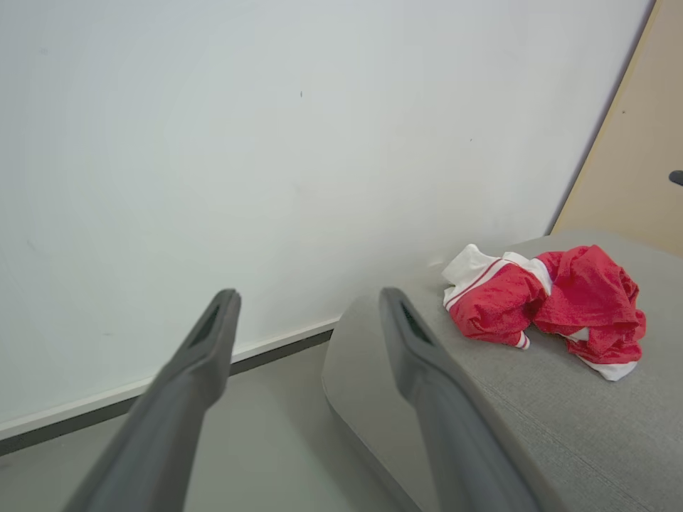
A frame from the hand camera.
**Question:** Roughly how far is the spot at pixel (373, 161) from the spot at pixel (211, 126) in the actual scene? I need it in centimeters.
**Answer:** 36.3 cm

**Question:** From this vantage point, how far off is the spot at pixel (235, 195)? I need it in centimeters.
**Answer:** 55.7 cm

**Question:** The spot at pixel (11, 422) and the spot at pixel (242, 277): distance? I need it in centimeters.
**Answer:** 42.4 cm

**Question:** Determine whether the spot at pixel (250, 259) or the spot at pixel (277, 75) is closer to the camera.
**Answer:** The spot at pixel (277, 75)

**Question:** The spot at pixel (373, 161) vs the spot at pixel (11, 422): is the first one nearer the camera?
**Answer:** Nope

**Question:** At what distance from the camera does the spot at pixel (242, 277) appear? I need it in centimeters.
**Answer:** 64.9 cm

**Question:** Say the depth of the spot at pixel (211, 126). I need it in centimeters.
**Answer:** 48.0 cm

